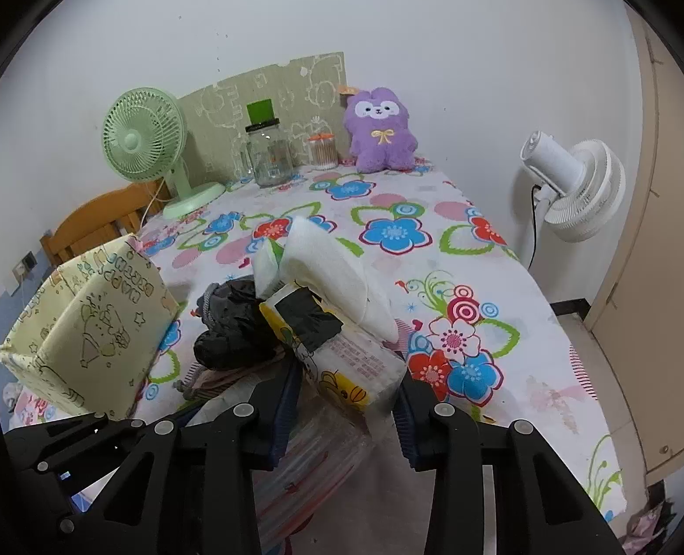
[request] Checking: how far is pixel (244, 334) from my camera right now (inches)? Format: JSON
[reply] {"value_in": 5.8}
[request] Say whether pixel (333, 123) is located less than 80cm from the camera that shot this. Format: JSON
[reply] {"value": true}
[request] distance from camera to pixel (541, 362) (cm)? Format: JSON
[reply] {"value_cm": 14.5}
